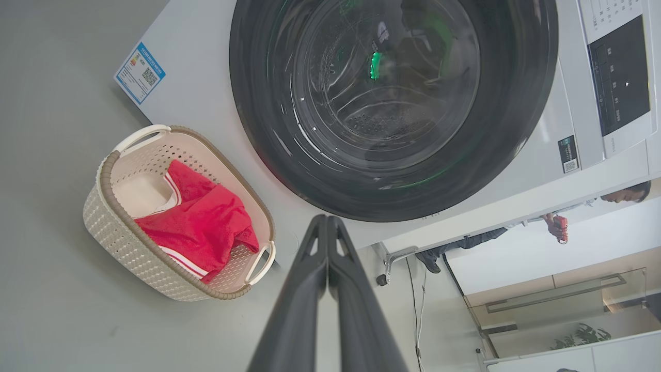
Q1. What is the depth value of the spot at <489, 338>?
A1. About 350.1 centimetres.

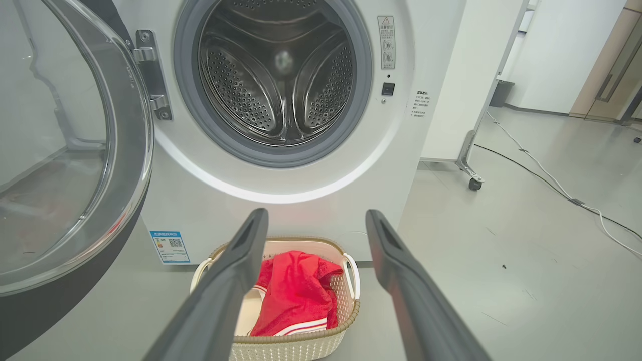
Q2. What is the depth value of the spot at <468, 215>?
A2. About 93.5 centimetres.

